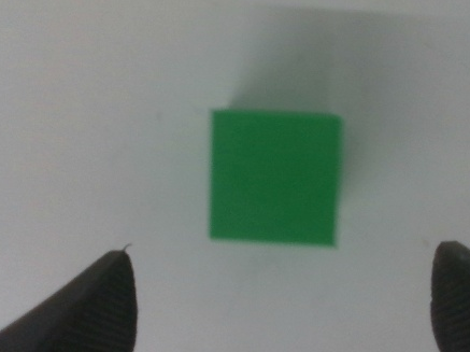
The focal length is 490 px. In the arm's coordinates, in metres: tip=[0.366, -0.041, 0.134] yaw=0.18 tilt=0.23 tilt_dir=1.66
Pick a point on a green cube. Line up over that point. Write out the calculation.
Green cube: pixel (274, 148)
Spot straight below the gripper: (274, 216)
Offset right in the image ≈ 0.001 m
Offset up in the image ≈ 0.026 m
Image right, in the arm's axes = (cos(yaw), sin(yaw)) = (cos(0.18), sin(0.18)) = (0.984, 0.179)
Image up, in the arm's axes = (-sin(yaw), cos(yaw)) = (-0.179, 0.984)
Move = offset right × image right + offset up × image up = 0.001 × (0.984, 0.179) + 0.026 × (-0.179, 0.984) = (-0.004, 0.026) m
New position = tip + move = (0.366, -0.041) + (-0.004, 0.026) = (0.362, -0.015) m
Length of the move = √((-0.004)² + 0.026²) = 0.026 m
Lined up before the move (within 0.02 m)? 0.026 ≥ 0.02, so no
